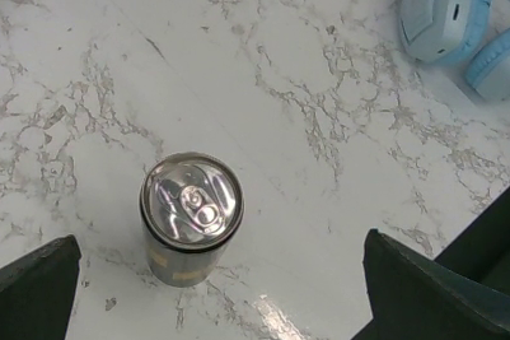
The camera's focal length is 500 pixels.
How far must the jaws travel forward to reach the level of the can @ column 192, row 212?
=> Moving straight along its axis, the tool tip reaches the level of the can @ column 192, row 212 after 7.6 centimeters.
Are you pointing at the can @ column 192, row 212 closely enough that the miss is under 4 centimeters?
=> Nope
